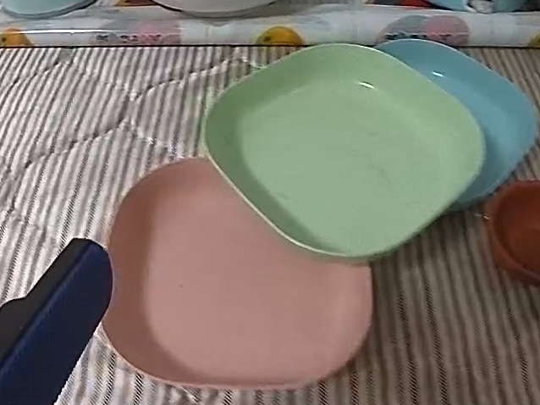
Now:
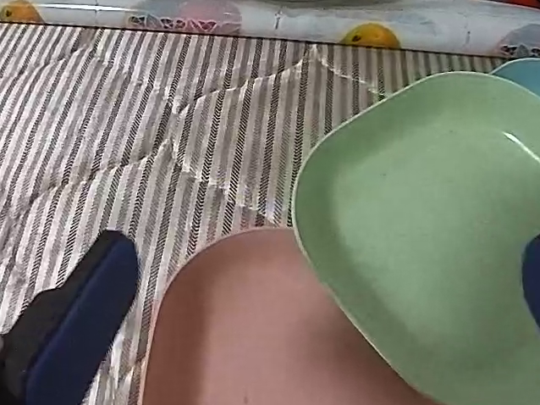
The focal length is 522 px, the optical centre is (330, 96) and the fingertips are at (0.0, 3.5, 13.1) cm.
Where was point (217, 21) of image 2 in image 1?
[162, 33]
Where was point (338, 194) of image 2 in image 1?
[241, 132]
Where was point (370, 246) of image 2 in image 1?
[264, 165]
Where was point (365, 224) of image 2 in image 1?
[264, 152]
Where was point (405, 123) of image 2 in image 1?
[288, 81]
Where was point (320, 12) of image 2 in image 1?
[239, 21]
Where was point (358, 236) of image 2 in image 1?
[259, 161]
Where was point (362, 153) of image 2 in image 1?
[257, 103]
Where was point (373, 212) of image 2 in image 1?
[267, 143]
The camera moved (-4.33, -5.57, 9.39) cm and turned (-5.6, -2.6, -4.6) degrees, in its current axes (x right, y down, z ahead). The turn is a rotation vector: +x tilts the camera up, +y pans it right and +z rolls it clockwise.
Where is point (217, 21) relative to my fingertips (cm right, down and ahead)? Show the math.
Match in image 1: (162, 33)
Lens distortion: small
Without the rotation = (162, 33) rotated by (5.6, 2.6, 4.6) degrees = (193, -31)
Parallax in y = -31 - 21 = -52 px
Pixels from centre = -31 - 96 = -127 px
Depth = (focal length * move down - pixels from centre * move ahead) / parallax = (522 * (-5.57) - (-127) * 9.39) / (-52) = (-2907.54 - (-1192.53)) / (-52) = -1715.01 / (-52) = 33.0 cm
Right of the camera ≈ -7.3 cm
Down from the camera ≈ -4.9 cm
Offset = (right, down, depth) - fingertips = (-7.3, -4.9, 33.0) - (0.0, 3.5, 13.1) = (-7.3, -8.4, 19.9) cm
Is that point where the fingertips would close? no
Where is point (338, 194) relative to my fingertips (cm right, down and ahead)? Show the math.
Match in image 1: (241, 132)
Lens distortion: small
Without the rotation = (241, 132) rotated by (5.6, 2.6, 4.6) degrees = (265, 75)
Parallax in y = 75 - 194 = -119 px
Pixels from centre = 75 - 96 = -21 px
Depth = (focal length * move down - pixels from centre * move ahead) / parallax = (522 * (-5.57) - (-21) * 9.39) / (-119) = (-2907.54 - (-197.19)) / (-119) = -2710.35 / (-119) = 22.8 cm
Right of the camera = (x - centre x) * depth / focal length = (338 - 330) * 22.8 / 522 = 0.3 cm
Down from the camera = (y - centre y) * depth / focal length = (194 - 96) * 22.8 / 522 = 4.3 cm
Offset = (right, down, depth) - fingertips = (0.3, 4.3, 22.8) - (0.0, 3.5, 13.1) = (0.3, 0.8, 9.7) cm
Is that point where the fingertips would close? no
